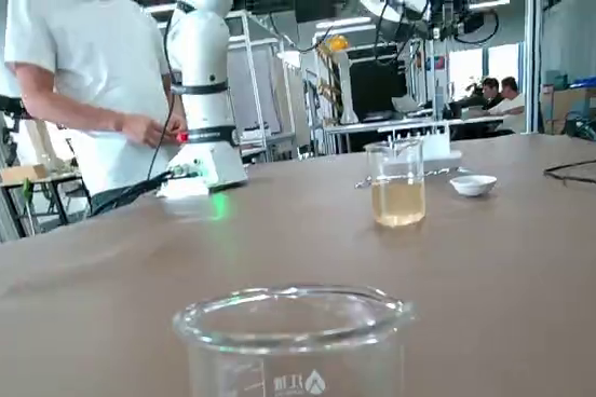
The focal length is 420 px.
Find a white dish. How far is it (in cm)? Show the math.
Position in the image: (472, 186)
Edge pixels: (452, 186), (493, 186)
Span in the image = 493 − 452 = 41 px
Real span ≈ 6.0 cm
Depth = focal length × real span ÷ span in the image = 420 × 6.0 ÷ 41 = 61.5 cm
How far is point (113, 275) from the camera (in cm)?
46.8
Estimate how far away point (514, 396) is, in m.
0.203
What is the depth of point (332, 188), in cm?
88.5
